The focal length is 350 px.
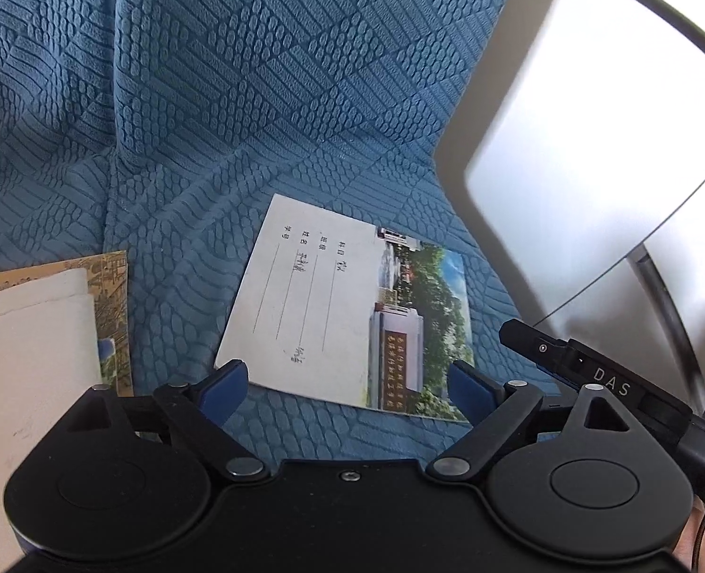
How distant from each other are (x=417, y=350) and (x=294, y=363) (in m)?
0.100

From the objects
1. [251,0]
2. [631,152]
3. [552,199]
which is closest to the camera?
[251,0]

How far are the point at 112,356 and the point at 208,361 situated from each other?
0.069m

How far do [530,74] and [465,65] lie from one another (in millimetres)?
117

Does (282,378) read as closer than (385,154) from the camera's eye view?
Yes

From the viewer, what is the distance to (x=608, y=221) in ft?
1.050

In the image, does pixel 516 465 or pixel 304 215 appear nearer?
pixel 516 465

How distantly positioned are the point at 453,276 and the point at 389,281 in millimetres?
74

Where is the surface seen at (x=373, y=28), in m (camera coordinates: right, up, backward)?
(0.020, 0.242, -0.269)

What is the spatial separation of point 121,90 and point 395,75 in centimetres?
27.0

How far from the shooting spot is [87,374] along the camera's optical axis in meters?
0.150

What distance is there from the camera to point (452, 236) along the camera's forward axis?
37.7 cm

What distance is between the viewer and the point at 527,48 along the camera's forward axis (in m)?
0.342

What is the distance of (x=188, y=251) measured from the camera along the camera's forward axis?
260 mm

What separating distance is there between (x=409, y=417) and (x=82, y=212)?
32.6cm

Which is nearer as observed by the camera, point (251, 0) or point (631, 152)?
point (251, 0)

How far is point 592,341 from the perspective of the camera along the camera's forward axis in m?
0.362

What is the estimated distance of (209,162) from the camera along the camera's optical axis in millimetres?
317

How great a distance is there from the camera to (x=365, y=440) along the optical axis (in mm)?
228

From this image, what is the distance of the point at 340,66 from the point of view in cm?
29.8

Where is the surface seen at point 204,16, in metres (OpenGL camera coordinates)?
(-0.121, 0.221, -0.209)

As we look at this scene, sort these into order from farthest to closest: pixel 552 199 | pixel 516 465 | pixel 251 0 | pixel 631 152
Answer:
pixel 552 199, pixel 631 152, pixel 251 0, pixel 516 465

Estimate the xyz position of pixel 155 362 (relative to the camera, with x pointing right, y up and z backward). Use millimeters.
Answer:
(-131, -51, -206)
